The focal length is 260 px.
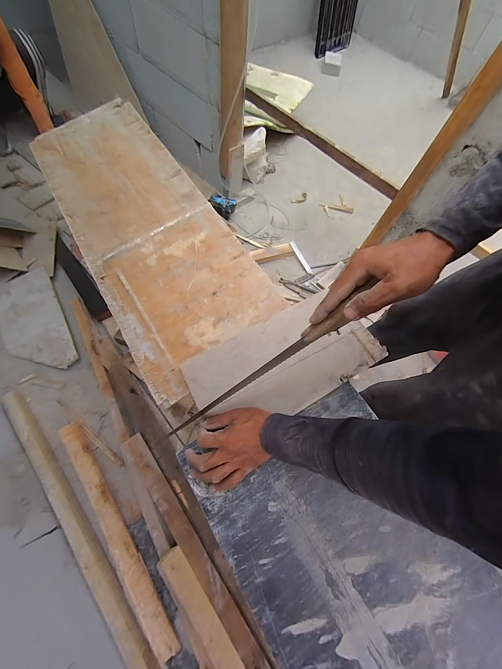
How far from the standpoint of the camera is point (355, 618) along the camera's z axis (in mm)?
382

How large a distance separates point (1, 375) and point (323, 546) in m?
1.228

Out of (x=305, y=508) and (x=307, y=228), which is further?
(x=307, y=228)

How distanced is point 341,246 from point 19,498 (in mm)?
1646

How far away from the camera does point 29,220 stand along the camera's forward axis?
133.4 centimetres

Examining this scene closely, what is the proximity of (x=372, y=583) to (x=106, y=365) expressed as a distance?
990 millimetres

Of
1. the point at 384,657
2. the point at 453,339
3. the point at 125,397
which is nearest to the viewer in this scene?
the point at 384,657

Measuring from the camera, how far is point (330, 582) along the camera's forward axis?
39.8cm

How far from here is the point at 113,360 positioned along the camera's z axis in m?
1.013

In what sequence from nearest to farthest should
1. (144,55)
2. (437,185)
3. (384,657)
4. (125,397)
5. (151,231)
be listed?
(384,657) → (151,231) → (437,185) → (125,397) → (144,55)

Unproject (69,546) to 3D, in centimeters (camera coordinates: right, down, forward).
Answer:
(-53.5, 62.4, 77.3)

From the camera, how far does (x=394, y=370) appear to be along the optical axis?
1219mm

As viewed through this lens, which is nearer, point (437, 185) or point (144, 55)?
point (437, 185)

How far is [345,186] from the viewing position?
1599mm

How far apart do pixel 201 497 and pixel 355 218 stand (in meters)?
1.598

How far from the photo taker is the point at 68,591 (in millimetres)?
677

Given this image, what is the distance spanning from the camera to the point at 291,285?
1311 mm

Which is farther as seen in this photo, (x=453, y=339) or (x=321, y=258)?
(x=321, y=258)

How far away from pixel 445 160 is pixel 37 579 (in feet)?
4.831

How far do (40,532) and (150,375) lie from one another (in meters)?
0.648

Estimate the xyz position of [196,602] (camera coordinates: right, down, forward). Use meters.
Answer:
(-0.150, 0.734, 0.717)

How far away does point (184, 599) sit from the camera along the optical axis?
2.320ft

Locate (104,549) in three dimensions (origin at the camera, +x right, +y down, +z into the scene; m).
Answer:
(-0.460, 0.674, 0.820)
